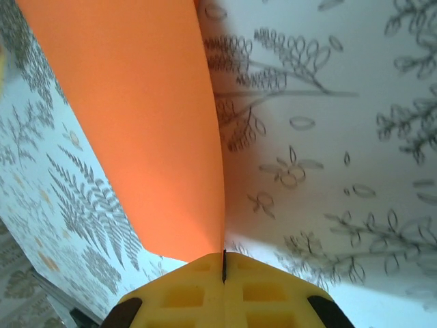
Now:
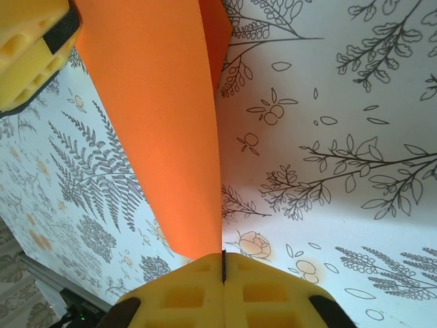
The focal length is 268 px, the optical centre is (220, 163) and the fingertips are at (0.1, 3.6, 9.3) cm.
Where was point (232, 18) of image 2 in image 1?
[239, 62]
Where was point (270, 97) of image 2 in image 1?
[288, 156]
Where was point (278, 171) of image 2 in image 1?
[298, 236]
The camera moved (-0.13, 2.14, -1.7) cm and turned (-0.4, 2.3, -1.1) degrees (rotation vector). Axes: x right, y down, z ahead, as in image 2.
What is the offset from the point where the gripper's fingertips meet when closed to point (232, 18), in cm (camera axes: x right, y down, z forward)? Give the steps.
Same point in image 1: (239, 62)
Lens distortion: small
Corrected for the turn = (239, 62) rotated by (0.4, -2.3, 1.1) degrees = (230, 60)
Disparity in y = 60 - 18 = 42 px
Pixels from centre = 60 - 163 = -103 px
Depth = (focal length * move down - pixels from centre * move ahead) / disparity = (268 * 2.14 - (-103) * (-1.7)) / 42 = (573.52 - 175.1) / 42 = 398.42 / 42 = 9.5 cm
Right of the camera = (x - centre x) * depth / focal length = (232 - 220) * 9.5 / 268 = 0.4 cm
Down from the camera = (y - centre y) * depth / focal length = (18 - 163) * 9.5 / 268 = -5.1 cm
Offset = (right, down, depth) - fingertips = (0.4, -5.1, 9.5) - (0.1, 3.6, 9.3) = (0.3, -8.7, 0.2) cm
Between the fingers? no
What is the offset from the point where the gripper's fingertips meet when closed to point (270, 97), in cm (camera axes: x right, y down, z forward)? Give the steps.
Same point in image 1: (288, 156)
Lens distortion: small
Corrected for the turn = (288, 156) rotated by (0.4, -2.3, 1.1) degrees = (277, 155)
Disparity in y = 155 - 97 = 58 px
Pixels from centre = 155 - 163 = -8 px
Depth = (focal length * move down - pixels from centre * move ahead) / disparity = (268 * 2.14 - (-8) * (-1.7)) / 58 = (573.52 - 13.6) / 58 = 559.92 / 58 = 9.7 cm
Right of the camera = (x - centre x) * depth / focal length = (270 - 220) * 9.7 / 268 = 1.8 cm
Down from the camera = (y - centre y) * depth / focal length = (97 - 163) * 9.7 / 268 = -2.4 cm
Offset = (right, down, depth) - fingertips = (1.8, -2.4, 9.7) - (0.1, 3.6, 9.3) = (1.7, -6.0, 0.4) cm
Between the fingers? no
